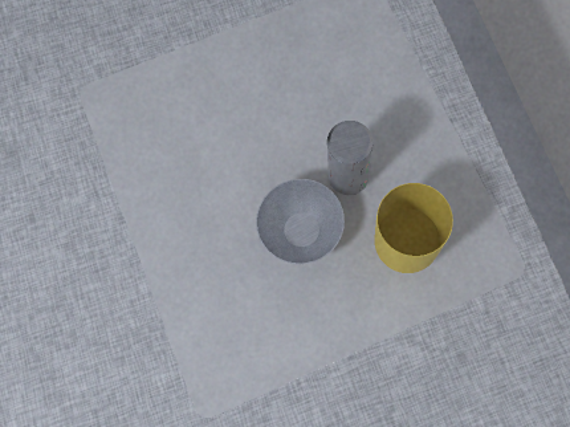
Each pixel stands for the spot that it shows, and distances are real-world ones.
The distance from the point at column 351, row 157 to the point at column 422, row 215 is 16.1 centimetres.
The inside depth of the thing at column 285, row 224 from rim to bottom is 4.4 centimetres.
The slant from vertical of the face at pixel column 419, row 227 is 90°.
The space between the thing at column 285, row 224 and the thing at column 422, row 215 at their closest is 3.8 centimetres.
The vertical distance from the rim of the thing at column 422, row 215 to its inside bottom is 10.1 centimetres.
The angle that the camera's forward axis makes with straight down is 16°.
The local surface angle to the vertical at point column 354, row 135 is 90°.
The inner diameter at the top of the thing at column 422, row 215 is 8.5 centimetres.
